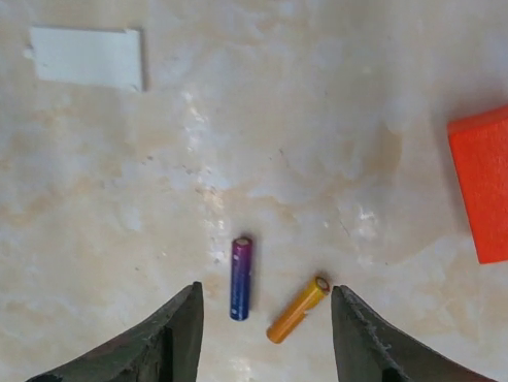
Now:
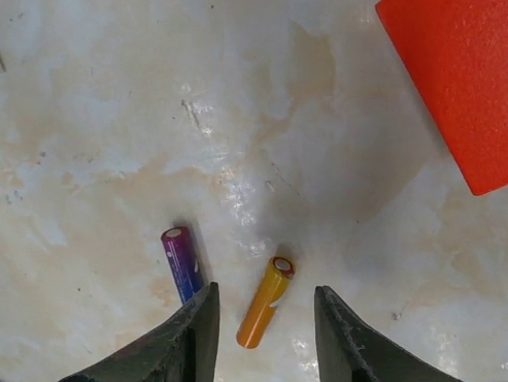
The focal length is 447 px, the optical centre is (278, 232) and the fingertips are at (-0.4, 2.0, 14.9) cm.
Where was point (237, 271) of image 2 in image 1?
[282, 281]
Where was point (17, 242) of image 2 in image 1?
[95, 219]
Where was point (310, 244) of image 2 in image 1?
[345, 272]
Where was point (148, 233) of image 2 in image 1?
[218, 237]
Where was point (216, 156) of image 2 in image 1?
[294, 193]
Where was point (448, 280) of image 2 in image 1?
[441, 319]
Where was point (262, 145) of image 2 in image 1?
[331, 193]
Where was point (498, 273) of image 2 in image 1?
[477, 320]
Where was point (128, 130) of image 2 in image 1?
[230, 158]
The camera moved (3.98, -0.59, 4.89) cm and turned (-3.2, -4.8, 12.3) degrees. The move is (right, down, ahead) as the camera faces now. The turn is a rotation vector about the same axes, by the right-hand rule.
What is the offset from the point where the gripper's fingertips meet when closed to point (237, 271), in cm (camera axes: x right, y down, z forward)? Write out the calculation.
Match in image 1: (282, 281)
Lens distortion: small
With the camera's turn undone = (282, 281) rotated by (3.2, 4.8, -12.3) degrees = (327, 250)
Disparity in x = 327 - 237 = 90 px
Pixels from centre = 327 - 278 = 49 px
Depth = (focal length * move right - pixels from centre * move ahead) / disparity = (447 * 3.98 - 49 * 4.89) / 90 = (1779.06 - 239.61) / 90 = 1539.45 / 90 = 17.1 cm
Right of the camera = (x - centre x) * depth / focal length = (237 - 278) * 17.1 / 447 = -1.6 cm
Down from the camera = (y - centre y) * depth / focal length = (271 - 232) * 17.1 / 447 = 1.5 cm
From the fingertips = (right, down, depth) - fingertips = (-1.6, 1.5, 17.1) - (-0.4, 2.0, 14.9) = (-1.2, -0.5, 2.2) cm
Would closing now pinch that exact spot? no
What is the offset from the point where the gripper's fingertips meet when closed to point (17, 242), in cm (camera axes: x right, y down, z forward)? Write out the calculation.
Match in image 1: (95, 219)
Lens distortion: small
With the camera's turn undone = (95, 219) rotated by (3.2, 4.8, -12.3) degrees = (136, 229)
Disparity in x = 136 - 17 = 119 px
Pixels from centre = 136 - 278 = -142 px
Depth = (focal length * move right - pixels from centre * move ahead) / disparity = (447 * 3.98 - (-142) * 4.89) / 119 = (1779.06 - (-694.38)) / 119 = 2473.44 / 119 = 20.8 cm
Right of the camera ≈ -12.3 cm
Down from the camera ≈ 0.5 cm
From the fingertips = (right, down, depth) - fingertips = (-12.3, 0.5, 20.8) - (-0.4, 2.0, 14.9) = (-11.9, -1.5, 5.9) cm
Would closing now pinch that exact spot? no
